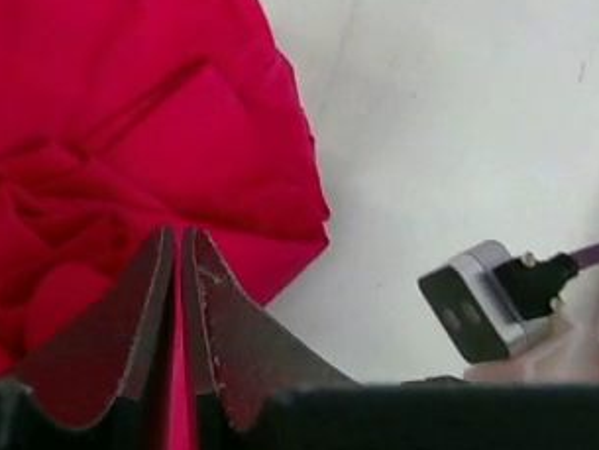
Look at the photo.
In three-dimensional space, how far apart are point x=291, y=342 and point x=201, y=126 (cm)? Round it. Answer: Around 21 centimetres.
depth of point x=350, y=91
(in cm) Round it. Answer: The depth is 36 centimetres.
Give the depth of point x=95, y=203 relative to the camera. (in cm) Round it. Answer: That's 27 centimetres.
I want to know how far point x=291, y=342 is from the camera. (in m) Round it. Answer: The depth is 0.09 metres.
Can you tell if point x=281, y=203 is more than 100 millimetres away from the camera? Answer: yes
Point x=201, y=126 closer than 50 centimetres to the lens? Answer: yes
